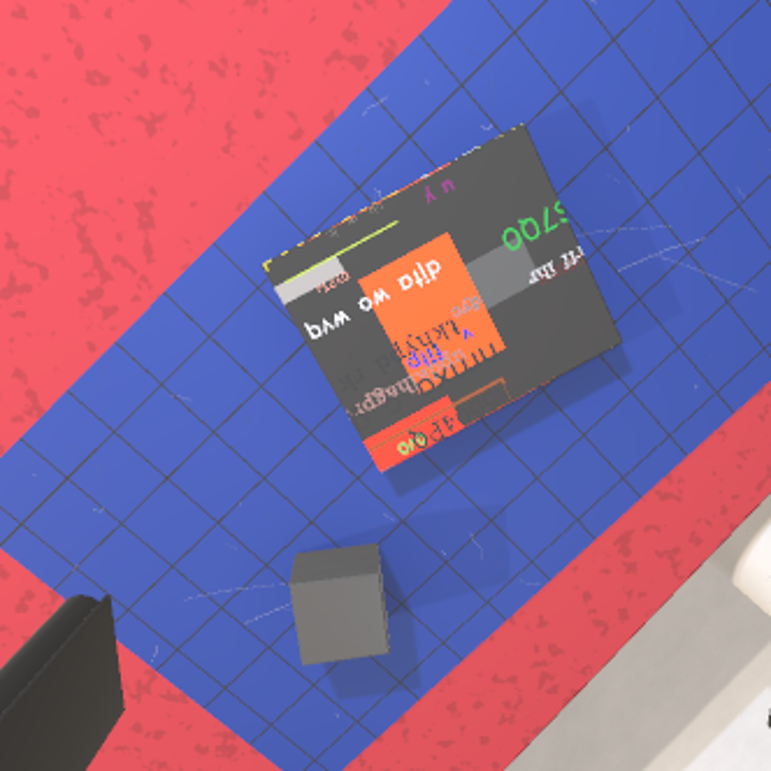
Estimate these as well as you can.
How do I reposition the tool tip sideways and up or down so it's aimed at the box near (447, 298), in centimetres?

Left: 0.4 cm, up: 1.7 cm.

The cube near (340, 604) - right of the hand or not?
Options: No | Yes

No

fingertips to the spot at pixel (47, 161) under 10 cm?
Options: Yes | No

No

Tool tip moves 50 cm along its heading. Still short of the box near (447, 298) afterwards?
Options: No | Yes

No

